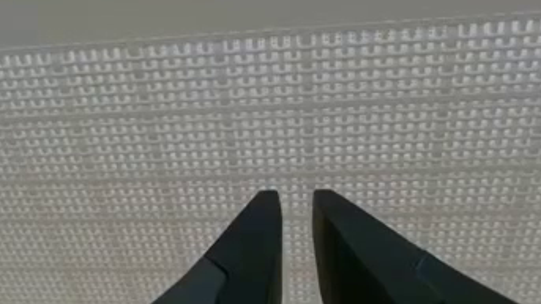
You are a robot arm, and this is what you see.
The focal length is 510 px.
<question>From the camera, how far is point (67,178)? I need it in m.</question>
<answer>The camera is 0.167 meters from point (67,178).</answer>
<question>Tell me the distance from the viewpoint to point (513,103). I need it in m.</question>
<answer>0.141 meters or so.</answer>
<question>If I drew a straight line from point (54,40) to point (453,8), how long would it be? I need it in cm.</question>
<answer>Around 10.8 centimeters, point to point.</answer>
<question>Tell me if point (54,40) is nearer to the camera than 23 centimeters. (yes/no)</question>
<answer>Yes.</answer>
